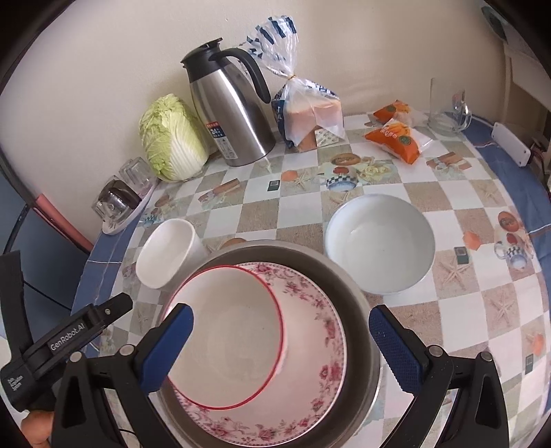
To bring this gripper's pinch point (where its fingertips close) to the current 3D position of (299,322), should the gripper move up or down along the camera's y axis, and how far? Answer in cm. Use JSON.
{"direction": "down", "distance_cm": 3.9}

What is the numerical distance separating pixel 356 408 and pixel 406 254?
0.16 meters

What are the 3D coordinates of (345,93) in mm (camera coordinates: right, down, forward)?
(155, -351, 390)

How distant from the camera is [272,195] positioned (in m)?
0.34

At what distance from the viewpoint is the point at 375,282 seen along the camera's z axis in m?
0.20

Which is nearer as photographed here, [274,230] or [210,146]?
[274,230]

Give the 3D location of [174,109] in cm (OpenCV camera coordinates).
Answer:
(-21.3, -27.2, 32.8)

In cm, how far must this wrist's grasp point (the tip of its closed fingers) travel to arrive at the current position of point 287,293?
7.4

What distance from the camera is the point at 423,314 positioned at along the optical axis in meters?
0.18

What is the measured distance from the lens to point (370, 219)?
0.22m

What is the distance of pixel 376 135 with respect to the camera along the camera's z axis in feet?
1.02

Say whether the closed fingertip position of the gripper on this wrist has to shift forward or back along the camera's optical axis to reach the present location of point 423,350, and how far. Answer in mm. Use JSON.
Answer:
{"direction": "back", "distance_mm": 67}

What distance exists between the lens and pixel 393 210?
0.683ft

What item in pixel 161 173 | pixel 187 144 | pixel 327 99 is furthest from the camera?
pixel 161 173

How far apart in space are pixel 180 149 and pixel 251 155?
0.16m

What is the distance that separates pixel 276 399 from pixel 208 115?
45.0 cm

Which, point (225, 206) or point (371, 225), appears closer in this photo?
point (371, 225)

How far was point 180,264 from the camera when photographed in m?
0.24

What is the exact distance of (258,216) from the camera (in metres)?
0.33

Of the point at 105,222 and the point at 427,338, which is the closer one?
the point at 427,338

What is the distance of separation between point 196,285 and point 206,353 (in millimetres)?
82

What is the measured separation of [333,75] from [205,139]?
33.8cm

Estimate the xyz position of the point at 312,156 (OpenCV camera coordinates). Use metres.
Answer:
(0.062, -0.161, 0.368)

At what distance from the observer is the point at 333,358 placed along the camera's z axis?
14.8 centimetres

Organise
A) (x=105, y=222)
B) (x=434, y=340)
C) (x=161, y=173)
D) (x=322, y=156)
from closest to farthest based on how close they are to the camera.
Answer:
(x=434, y=340) < (x=322, y=156) < (x=161, y=173) < (x=105, y=222)

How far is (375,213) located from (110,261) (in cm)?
59.2

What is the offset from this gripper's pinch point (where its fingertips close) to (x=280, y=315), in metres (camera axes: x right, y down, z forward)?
(0.000, 0.010, 0.001)
